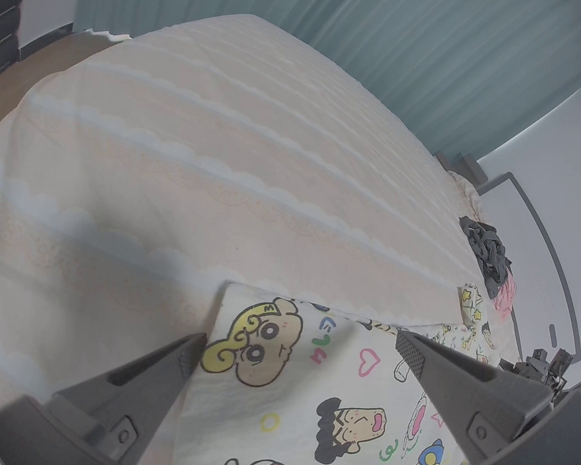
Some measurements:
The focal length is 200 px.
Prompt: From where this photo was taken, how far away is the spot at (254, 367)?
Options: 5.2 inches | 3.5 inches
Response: 3.5 inches

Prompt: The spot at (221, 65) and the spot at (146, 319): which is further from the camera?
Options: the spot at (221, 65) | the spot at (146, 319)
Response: the spot at (221, 65)

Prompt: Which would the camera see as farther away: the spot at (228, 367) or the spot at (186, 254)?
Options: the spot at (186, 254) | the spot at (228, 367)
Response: the spot at (186, 254)

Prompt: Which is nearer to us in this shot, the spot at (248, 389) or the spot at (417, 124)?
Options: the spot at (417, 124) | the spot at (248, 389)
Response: the spot at (248, 389)

